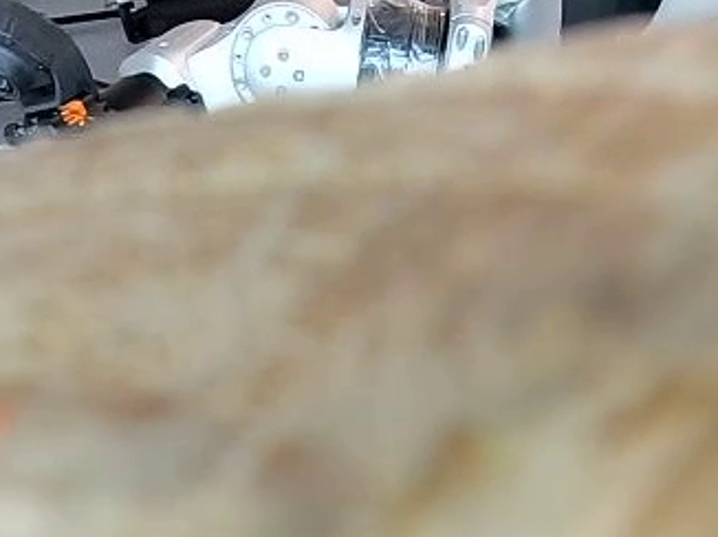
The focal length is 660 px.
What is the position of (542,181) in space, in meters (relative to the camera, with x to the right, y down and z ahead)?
(0.022, -0.010, 0.090)

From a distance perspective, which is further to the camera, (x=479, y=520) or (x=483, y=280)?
(x=483, y=280)

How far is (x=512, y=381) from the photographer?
0.06 meters

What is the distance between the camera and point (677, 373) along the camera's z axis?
0.211ft

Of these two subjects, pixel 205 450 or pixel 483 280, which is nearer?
pixel 205 450

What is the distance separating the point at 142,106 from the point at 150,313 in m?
0.28

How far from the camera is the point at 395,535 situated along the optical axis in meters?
0.05

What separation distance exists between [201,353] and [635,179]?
0.06 meters

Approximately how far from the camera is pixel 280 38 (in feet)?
1.16

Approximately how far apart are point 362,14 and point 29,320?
0.32 m

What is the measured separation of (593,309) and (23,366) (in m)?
0.06

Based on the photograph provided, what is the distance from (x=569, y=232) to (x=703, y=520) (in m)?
0.04

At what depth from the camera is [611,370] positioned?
6.4 cm

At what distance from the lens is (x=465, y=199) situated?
8.8 cm

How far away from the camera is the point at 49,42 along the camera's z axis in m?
0.29

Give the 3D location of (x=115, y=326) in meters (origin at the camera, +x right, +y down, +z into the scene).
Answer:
(-0.026, 0.006, 0.068)

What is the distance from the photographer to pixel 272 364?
0.213ft

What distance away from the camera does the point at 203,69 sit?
0.35m

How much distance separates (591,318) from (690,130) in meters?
0.04

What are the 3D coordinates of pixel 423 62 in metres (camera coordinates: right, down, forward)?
(0.029, -0.097, 0.363)

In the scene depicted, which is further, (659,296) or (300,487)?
(659,296)
